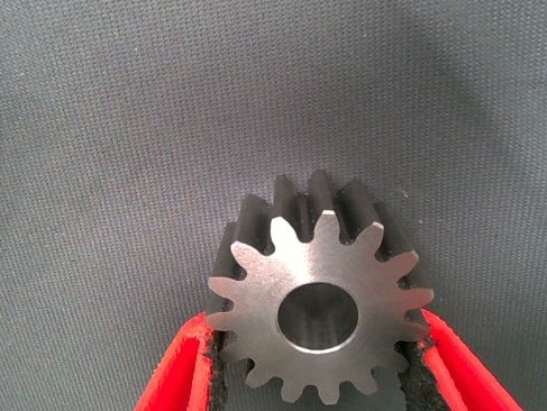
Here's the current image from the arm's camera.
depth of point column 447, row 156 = 90 millimetres.
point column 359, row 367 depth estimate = 82 millimetres.
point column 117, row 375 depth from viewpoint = 113 millimetres.
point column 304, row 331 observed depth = 85 millimetres.
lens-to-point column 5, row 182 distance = 95 millimetres.
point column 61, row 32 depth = 84 millimetres.
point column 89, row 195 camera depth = 95 millimetres.
